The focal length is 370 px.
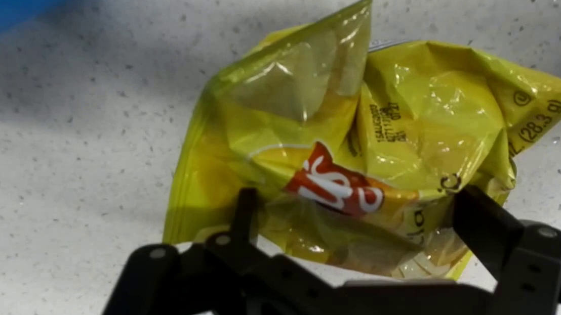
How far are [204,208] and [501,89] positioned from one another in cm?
11.8

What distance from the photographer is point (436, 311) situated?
0.083 meters

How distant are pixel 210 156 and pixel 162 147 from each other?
50 mm

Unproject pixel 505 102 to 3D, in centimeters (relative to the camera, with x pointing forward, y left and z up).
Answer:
(13.2, -8.1, 2.0)

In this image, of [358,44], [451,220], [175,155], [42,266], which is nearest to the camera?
[358,44]

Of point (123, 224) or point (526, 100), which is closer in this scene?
point (526, 100)

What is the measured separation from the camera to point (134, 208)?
200mm

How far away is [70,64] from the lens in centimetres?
16.1

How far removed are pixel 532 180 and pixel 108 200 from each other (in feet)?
0.707

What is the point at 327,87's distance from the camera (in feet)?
0.421

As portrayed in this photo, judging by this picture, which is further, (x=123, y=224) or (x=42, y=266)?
(x=42, y=266)

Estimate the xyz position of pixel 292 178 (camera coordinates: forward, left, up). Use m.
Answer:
(0.128, -0.004, -0.007)

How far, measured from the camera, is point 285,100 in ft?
0.419

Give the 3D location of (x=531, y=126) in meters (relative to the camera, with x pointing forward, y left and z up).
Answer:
(0.131, -0.090, 0.011)

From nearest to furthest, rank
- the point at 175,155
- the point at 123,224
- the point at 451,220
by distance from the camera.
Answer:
1. the point at 451,220
2. the point at 175,155
3. the point at 123,224

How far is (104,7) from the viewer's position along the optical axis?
0.148 meters

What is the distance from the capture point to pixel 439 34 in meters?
0.145

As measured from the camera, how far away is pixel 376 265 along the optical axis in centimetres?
14.7

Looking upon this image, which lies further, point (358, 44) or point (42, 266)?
point (42, 266)

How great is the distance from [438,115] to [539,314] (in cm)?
7.5

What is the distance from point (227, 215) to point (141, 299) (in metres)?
0.064

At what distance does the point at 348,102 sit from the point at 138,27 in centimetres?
9.0

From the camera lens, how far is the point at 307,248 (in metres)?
0.149
